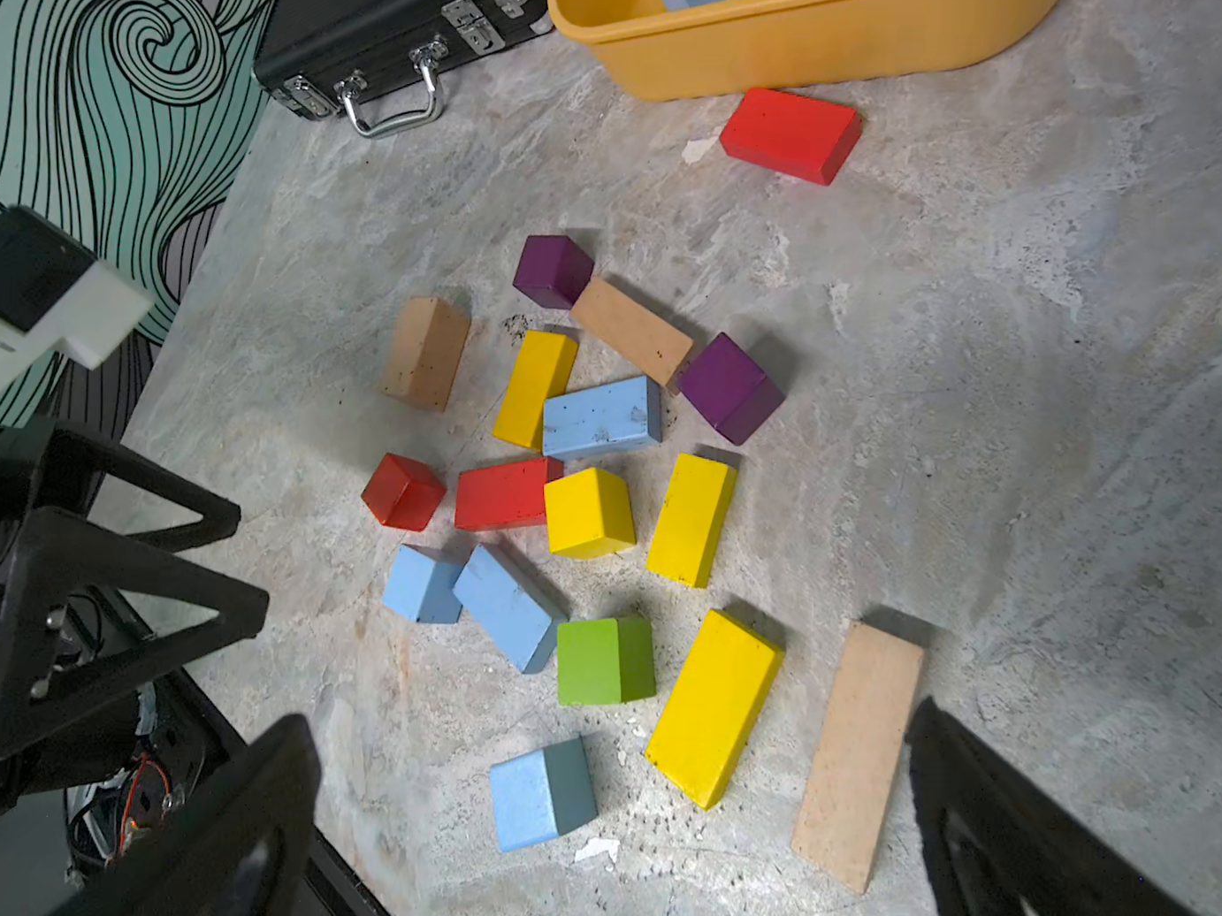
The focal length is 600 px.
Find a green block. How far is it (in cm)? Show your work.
Position in the image: (604, 647)
Edges: (558, 664), (653, 658)
Span in pixels = sqrt((653 - 558)**2 + (664 - 658)**2) = 95 px
True span ~ 4.0 cm
Depth = focal length * true span / span in pixels = 600 * 4.0 / 95 = 25.3 cm
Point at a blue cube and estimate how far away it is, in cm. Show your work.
Position in the image: (539, 787)
Edges: (493, 808), (591, 780)
Span in pixels = sqrt((591 - 493)**2 + (808 - 780)**2) = 102 px
True span ~ 4.1 cm
Depth = focal length * true span / span in pixels = 600 * 4.1 / 102 = 24.1 cm
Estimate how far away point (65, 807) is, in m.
0.414
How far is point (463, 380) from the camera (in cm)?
36.5
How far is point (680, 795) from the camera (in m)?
0.237
